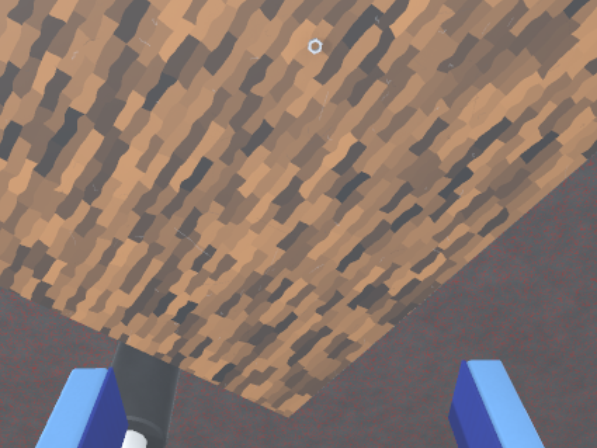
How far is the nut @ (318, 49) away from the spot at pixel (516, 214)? 24.3 centimeters.
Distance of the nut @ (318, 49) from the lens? 36.3 centimeters.
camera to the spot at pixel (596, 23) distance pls 36.9 centimeters.
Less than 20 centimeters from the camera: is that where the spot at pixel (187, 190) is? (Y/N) N.
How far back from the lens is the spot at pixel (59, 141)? 39.4 centimeters.
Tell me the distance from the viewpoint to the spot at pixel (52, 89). 37.1 centimeters.
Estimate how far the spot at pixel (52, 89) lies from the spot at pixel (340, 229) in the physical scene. 26.4 centimeters.
